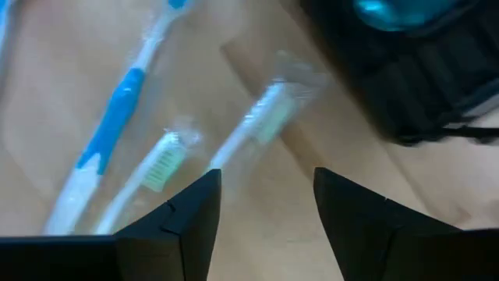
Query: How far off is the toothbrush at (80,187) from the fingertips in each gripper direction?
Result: Left 10.4 centimetres / down 2.0 centimetres / forward 2.5 centimetres
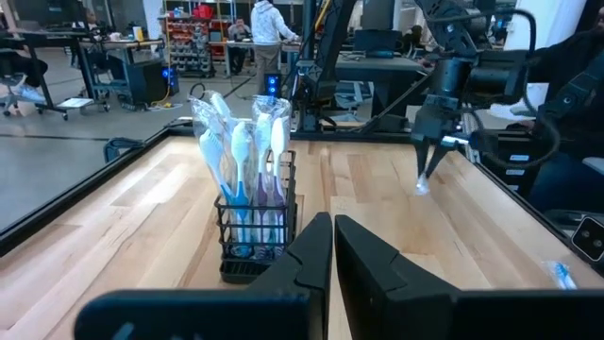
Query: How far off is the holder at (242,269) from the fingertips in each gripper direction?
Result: Left 8.0 centimetres / down 16.2 centimetres / forward 18.5 centimetres
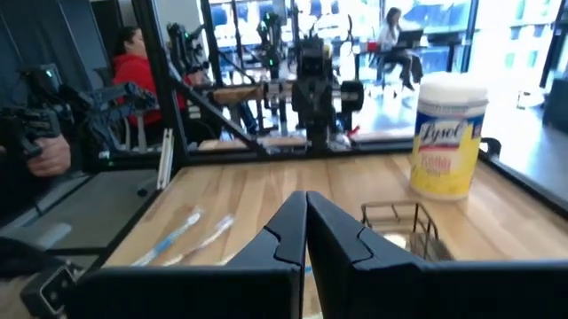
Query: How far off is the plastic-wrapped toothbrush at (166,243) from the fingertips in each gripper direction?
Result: Left 20.2 centimetres / down 24.5 centimetres / forward 29.6 centimetres
